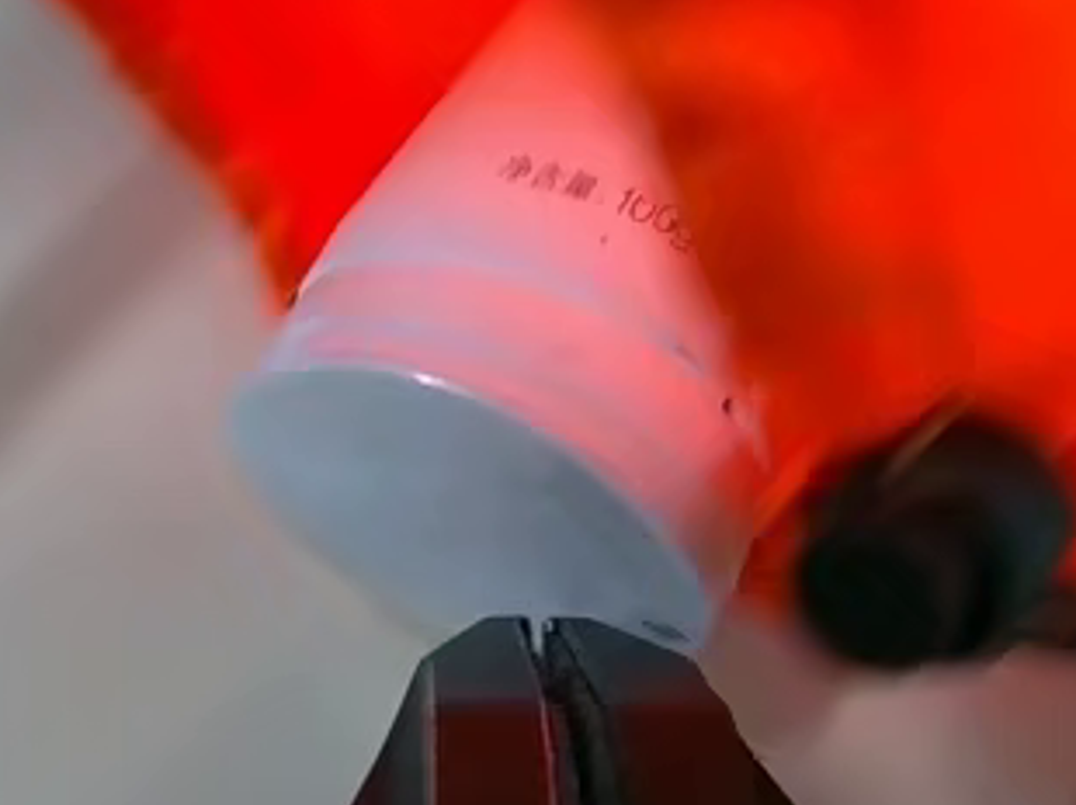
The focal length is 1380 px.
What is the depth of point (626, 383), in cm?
9.9
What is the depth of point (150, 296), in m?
0.141
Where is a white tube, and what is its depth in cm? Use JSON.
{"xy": [525, 352], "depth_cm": 9.8}
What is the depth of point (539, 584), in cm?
10.5
